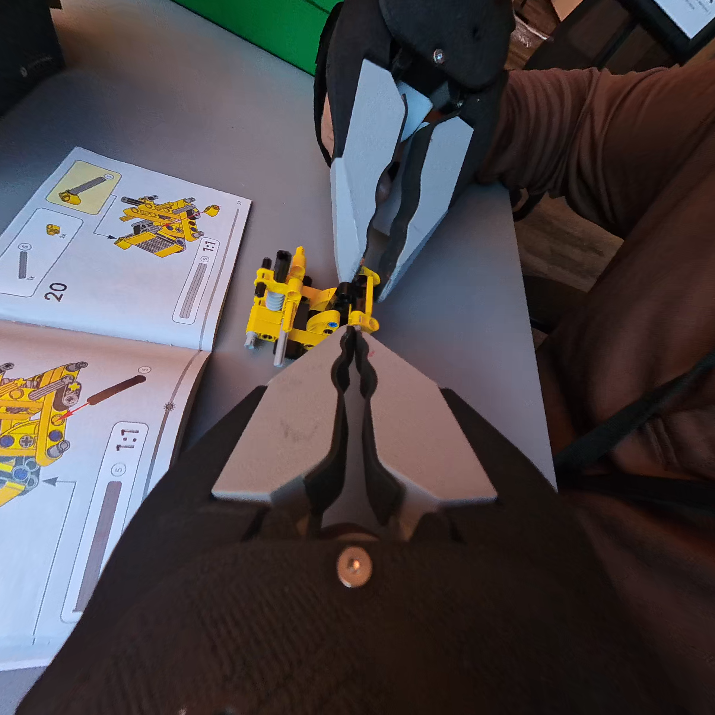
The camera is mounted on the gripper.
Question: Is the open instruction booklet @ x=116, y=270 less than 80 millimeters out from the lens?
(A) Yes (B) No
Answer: (B)

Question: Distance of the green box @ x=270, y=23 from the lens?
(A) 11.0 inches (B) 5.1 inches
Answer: (A)

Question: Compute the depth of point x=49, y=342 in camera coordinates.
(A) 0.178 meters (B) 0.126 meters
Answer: (B)

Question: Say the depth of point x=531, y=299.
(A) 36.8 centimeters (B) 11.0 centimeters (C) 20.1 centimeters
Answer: (A)

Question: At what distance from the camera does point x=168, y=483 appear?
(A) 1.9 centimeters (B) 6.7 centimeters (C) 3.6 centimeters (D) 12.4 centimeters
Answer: (B)

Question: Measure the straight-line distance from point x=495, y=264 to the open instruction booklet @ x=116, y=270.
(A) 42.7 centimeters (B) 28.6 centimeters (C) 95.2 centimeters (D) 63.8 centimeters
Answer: (B)

